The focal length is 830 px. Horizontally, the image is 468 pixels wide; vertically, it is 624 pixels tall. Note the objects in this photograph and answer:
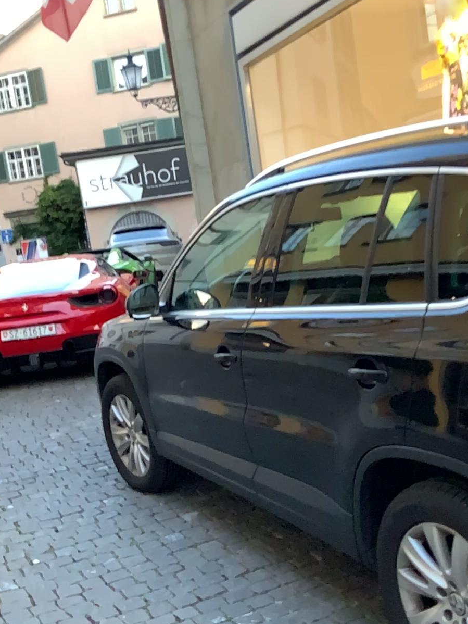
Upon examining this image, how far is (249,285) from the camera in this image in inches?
122

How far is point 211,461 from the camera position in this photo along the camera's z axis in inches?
140

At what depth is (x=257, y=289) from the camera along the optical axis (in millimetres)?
3078

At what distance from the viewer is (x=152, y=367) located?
389cm

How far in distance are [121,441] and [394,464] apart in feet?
7.37

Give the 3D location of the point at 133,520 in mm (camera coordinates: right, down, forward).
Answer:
(-506, 1039, 4107)

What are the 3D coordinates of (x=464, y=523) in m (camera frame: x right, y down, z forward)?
(0.60, 0.55, 2.11)

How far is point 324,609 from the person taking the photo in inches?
117

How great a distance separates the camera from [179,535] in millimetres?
3857

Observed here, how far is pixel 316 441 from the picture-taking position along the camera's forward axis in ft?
8.91

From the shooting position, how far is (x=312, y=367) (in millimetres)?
2676

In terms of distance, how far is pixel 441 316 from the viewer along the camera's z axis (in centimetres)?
224

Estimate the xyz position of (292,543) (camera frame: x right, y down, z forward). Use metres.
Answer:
(0.26, 1.03, 3.63)
